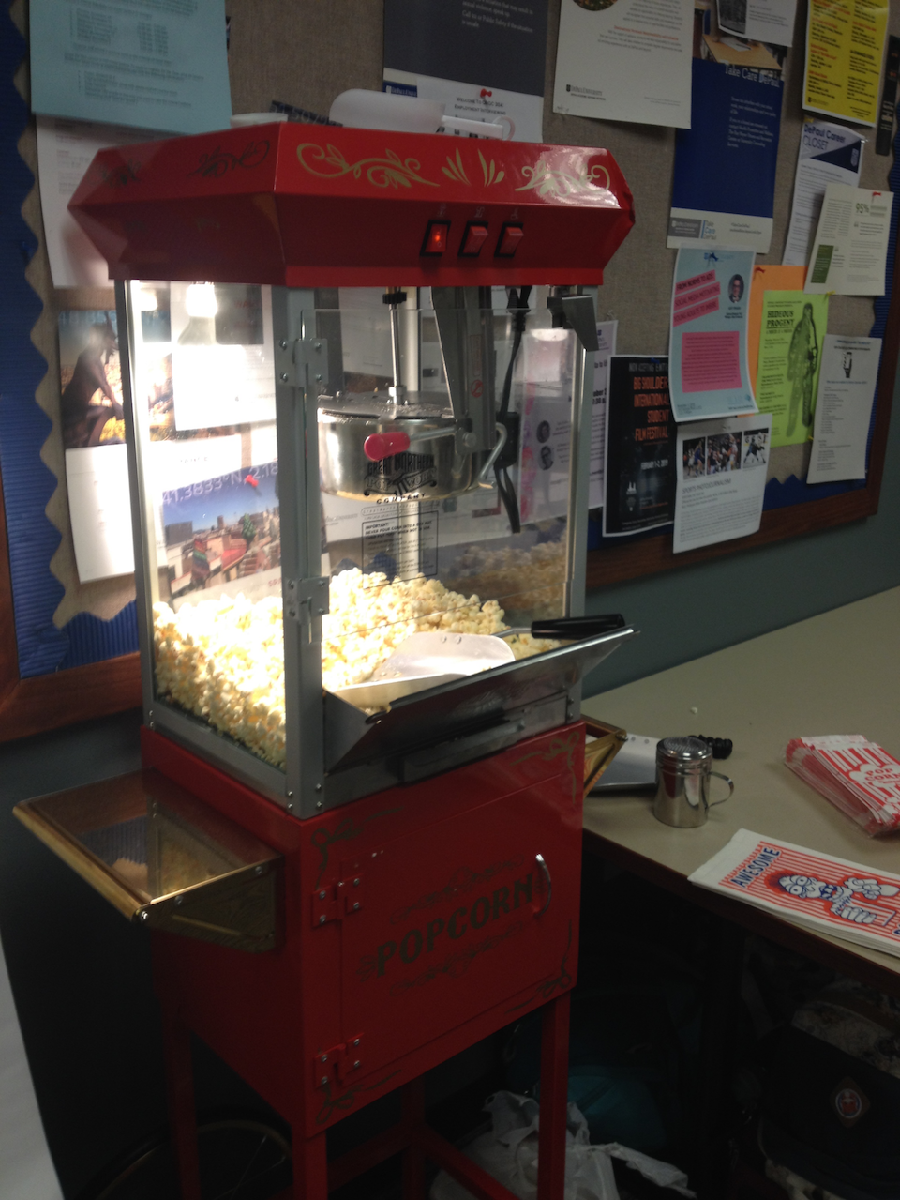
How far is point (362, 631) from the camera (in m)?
0.97
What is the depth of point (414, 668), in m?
0.94
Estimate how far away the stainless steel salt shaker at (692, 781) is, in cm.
136.1
